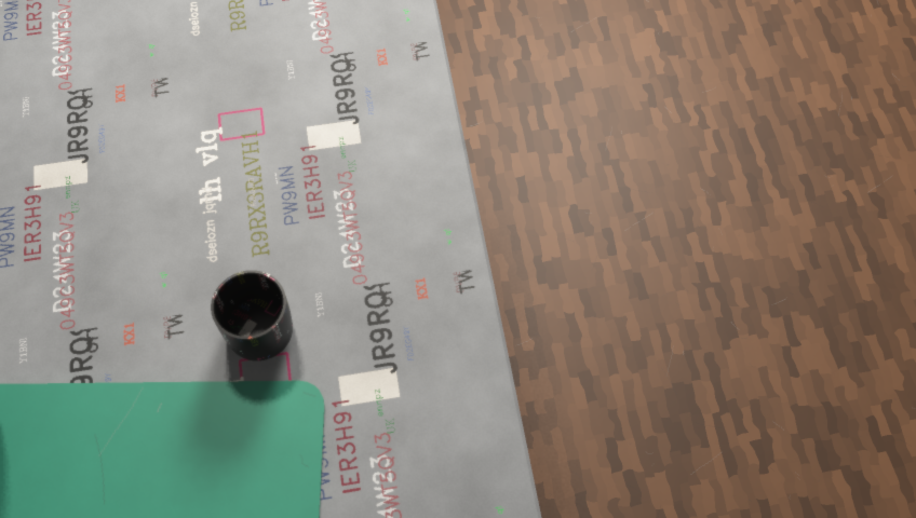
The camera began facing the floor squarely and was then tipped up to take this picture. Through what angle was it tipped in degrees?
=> roughly 27°
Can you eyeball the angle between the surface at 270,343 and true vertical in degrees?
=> roughly 2°
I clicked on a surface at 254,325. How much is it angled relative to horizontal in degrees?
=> roughly 0°
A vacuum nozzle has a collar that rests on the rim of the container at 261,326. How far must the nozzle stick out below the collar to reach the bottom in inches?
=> roughly 1.3in
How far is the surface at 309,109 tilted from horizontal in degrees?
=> roughly 0°
